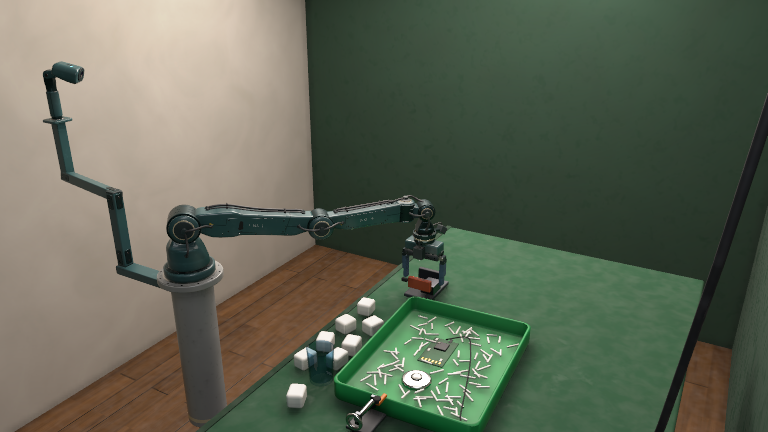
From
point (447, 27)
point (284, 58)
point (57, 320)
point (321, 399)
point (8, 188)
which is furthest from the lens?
point (284, 58)

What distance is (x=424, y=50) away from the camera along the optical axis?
3297 mm

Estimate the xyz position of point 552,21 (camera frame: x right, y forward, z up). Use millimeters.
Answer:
(784, 2932, 905)

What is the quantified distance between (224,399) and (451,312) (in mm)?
737

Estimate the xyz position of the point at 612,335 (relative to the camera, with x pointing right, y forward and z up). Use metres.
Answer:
(0.631, 1.741, -0.330)

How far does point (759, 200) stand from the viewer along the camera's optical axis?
2.748 m

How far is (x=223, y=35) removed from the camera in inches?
120.48

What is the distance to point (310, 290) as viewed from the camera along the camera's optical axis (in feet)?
11.635

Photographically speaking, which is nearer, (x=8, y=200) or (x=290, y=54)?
(x=8, y=200)

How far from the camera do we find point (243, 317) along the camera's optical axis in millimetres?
3276

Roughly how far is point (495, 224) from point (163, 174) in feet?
5.641

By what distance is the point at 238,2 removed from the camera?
3.107 metres

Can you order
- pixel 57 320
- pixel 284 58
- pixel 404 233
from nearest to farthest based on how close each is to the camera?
pixel 57 320, pixel 284 58, pixel 404 233

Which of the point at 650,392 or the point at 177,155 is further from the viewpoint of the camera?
the point at 177,155

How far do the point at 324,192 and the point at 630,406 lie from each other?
107.04 inches

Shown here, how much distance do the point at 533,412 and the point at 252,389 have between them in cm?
66.3

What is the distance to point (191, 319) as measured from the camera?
1741mm

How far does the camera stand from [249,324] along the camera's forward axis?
3.213m

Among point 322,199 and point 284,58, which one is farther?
point 322,199

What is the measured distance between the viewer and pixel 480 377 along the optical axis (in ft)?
5.097

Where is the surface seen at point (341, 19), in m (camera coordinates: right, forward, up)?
(-0.235, 3.482, 1.086)

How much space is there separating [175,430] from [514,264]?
1478 mm

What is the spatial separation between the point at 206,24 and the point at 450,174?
1462 millimetres
